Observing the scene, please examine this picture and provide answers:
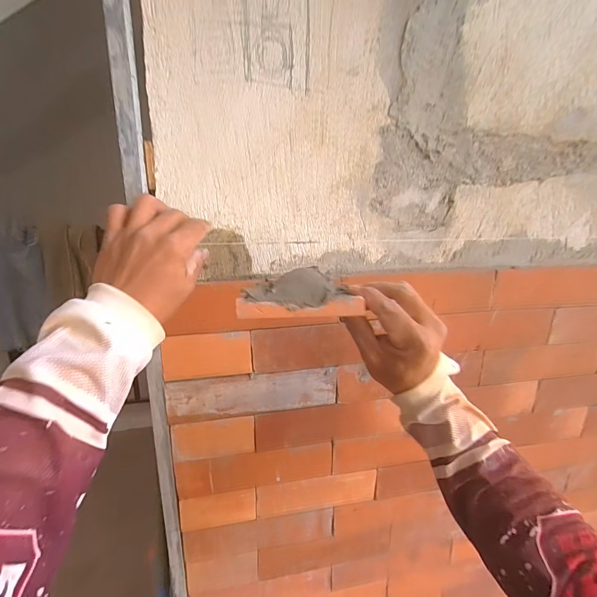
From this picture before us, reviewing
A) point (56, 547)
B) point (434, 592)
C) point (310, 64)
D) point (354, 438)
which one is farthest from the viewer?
point (434, 592)

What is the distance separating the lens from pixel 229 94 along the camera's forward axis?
1.216ft

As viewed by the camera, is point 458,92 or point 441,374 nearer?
point 441,374

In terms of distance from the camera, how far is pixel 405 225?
1.496ft

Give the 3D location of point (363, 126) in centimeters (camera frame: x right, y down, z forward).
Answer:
(8.1, -21.5, 40.8)

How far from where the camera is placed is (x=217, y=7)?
0.34 m

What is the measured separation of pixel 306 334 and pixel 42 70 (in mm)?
1581

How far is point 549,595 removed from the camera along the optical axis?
0.824ft

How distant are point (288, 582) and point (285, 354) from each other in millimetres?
427

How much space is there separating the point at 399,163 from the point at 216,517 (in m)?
0.57

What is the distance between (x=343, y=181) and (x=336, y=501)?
494 millimetres

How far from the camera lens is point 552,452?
0.60 meters

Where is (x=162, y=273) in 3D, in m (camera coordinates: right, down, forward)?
(-0.117, -0.022, 0.283)

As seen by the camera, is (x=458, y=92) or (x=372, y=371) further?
(x=458, y=92)

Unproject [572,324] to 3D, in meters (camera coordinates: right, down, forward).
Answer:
(0.455, 0.043, 0.543)

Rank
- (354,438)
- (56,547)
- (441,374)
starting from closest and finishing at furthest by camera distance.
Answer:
1. (56,547)
2. (441,374)
3. (354,438)

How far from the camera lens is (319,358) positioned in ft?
1.49

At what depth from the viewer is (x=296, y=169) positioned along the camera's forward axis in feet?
1.33

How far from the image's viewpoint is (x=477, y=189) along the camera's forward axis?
0.46 m

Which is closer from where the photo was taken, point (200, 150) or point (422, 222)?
point (200, 150)

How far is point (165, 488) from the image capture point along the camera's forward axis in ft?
1.50

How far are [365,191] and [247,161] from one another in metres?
0.16

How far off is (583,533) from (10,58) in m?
1.90
